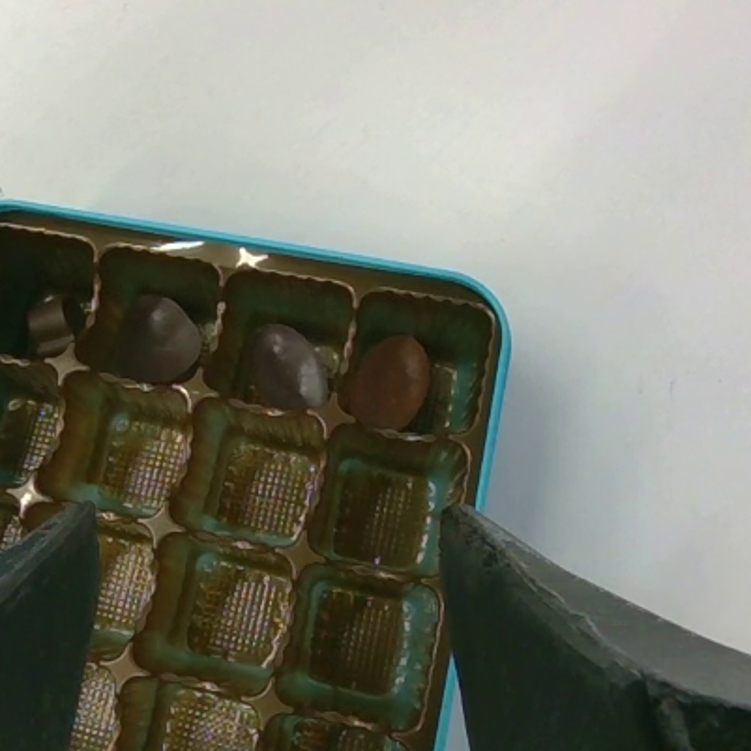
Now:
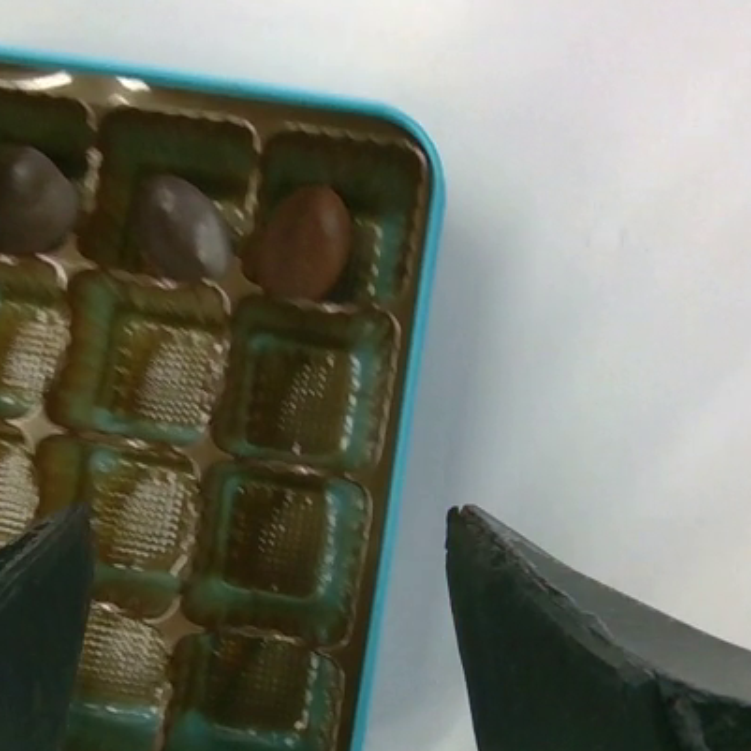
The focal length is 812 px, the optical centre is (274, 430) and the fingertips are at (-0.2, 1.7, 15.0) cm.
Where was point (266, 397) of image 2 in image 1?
[352, 514]
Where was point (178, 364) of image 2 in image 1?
[277, 481]
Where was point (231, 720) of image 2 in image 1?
out of view
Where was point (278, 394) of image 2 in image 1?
[362, 512]
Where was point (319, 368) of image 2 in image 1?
[399, 490]
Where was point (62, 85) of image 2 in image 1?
[197, 251]
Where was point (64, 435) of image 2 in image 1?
[182, 533]
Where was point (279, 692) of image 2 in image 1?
out of view
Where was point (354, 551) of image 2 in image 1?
[427, 651]
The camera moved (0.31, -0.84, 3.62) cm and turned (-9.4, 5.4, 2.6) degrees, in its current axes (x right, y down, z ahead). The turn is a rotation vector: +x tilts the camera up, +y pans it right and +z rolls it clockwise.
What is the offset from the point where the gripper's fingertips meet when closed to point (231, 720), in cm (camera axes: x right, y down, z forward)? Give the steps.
Match in image 1: out of view, so can't triangulate
Depth ≈ 23.6 cm
Right of the camera = (x - centre x) × depth / focal length = (231 - 274) × 23.6 / 812 = -1.2 cm
Down from the camera = (y - centre y) × depth / focal length = (720 - 430) × 23.6 / 812 = 8.4 cm
From the fingertips = (right, down, depth) - fingertips = (-1.2, 8.4, 23.6) - (-0.2, 1.7, 15.0) = (-1.0, 6.7, 8.6) cm
Would the fingertips close on that exact spot? no
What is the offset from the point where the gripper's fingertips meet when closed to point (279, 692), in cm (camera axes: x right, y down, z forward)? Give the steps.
Match in image 1: out of view, so can't triangulate
Depth ≈ 23.7 cm
Right of the camera = (x - centre x) × depth / focal length = (279 - 274) × 23.7 / 812 = 0.1 cm
Down from the camera = (y - centre y) × depth / focal length = (692 - 430) × 23.7 / 812 = 7.6 cm
From the fingertips = (right, down, depth) - fingertips = (0.1, 7.6, 23.7) - (-0.2, 1.7, 15.0) = (0.3, 5.9, 8.7) cm
Would the fingertips close on that exact spot? no
